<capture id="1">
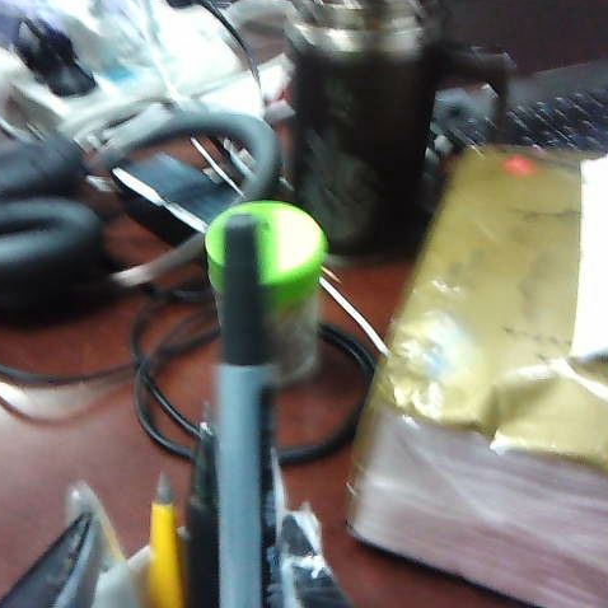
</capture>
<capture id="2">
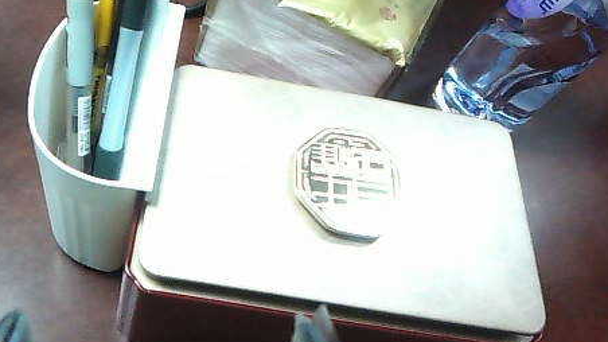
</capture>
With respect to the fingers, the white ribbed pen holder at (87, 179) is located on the left.
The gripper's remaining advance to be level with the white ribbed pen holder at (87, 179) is 10.4cm.
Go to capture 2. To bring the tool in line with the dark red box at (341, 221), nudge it right.
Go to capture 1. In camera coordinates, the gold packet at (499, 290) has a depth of 19.4cm.
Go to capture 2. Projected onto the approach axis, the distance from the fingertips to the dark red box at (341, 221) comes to 10.7cm.
